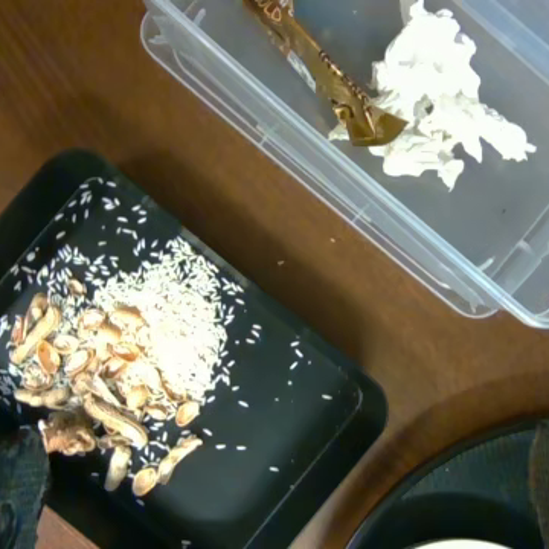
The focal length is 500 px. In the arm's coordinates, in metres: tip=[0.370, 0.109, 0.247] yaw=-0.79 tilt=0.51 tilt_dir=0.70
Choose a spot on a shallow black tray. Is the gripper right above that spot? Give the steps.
Shallow black tray: pixel (232, 504)
Spot straight below the gripper: (274, 345)
Offset right in the picture ≈ -0.028 m
Offset up in the picture ≈ -0.110 m
Picture right, in the arm's axes = (cos(yaw), sin(yaw)) = (cos(-0.79), sin(-0.79)) = (0.704, -0.710)
Picture up, in the arm's axes = (-sin(yaw), cos(yaw)) = (0.710, 0.704)
Move = offset right · picture right + offset up · picture up = -0.028 · (0.704, -0.710) + (-0.110) · (0.710, 0.704) = (-0.098, -0.058) m
Goal = tip + move = (0.370, 0.109) + (-0.098, -0.058) = (0.272, 0.051) m
Length of the move = √((-0.098)² + (-0.058)²) = 0.114 m
Lined up (within 0.02 m)? 0.114 ≥ 0.02, so no
